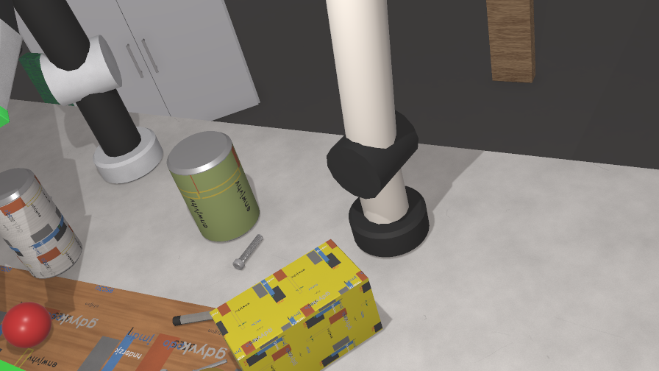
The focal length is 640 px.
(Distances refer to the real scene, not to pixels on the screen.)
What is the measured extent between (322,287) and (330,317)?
2.6cm

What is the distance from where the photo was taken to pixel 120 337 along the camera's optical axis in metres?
0.659

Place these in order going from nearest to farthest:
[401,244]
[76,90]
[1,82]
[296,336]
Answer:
[1,82] → [296,336] → [401,244] → [76,90]

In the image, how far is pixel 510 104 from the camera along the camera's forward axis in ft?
7.488

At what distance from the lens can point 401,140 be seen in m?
0.600

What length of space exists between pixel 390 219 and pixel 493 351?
0.164m

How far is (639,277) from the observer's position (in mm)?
573

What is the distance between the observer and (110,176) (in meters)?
0.864

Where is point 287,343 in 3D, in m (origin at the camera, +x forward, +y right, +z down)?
(0.532, -0.035, 0.131)

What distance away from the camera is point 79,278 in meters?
0.747

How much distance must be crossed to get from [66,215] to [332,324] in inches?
18.40

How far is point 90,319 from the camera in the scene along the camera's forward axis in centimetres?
68.9

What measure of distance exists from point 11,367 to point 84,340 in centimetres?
7.2

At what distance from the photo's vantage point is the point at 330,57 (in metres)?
2.845

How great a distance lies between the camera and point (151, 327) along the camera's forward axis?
66.0 cm

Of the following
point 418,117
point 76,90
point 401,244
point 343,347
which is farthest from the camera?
point 418,117

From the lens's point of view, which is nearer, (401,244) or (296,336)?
(296,336)

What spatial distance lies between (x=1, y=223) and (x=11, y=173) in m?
0.059

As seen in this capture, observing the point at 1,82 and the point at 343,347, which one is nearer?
the point at 1,82

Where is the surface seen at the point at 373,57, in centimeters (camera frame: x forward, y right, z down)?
(51.9, 3.5, -10.3)

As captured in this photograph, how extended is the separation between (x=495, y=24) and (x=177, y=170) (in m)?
1.830

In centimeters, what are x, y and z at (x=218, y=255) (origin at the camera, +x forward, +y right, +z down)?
(72.3, -12.6, 7.8)
